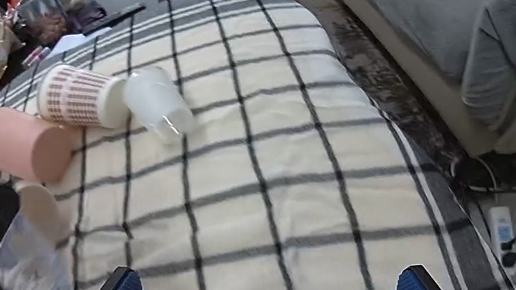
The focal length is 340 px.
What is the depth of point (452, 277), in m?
0.200
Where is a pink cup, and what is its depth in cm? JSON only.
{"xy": [19, 144], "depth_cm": 26.6}
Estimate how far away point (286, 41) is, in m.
0.358
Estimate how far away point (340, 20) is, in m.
1.173
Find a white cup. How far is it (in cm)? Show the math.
Location: (151, 96)
Edges: (139, 119), (178, 90)
Size in the image = √((178 − 139)² + (119 − 90)²) = 49 px
True size ≈ 4.3 cm
Depth = focal length × true size / size in the image = 340 × 4.3 / 49 = 29.8 cm
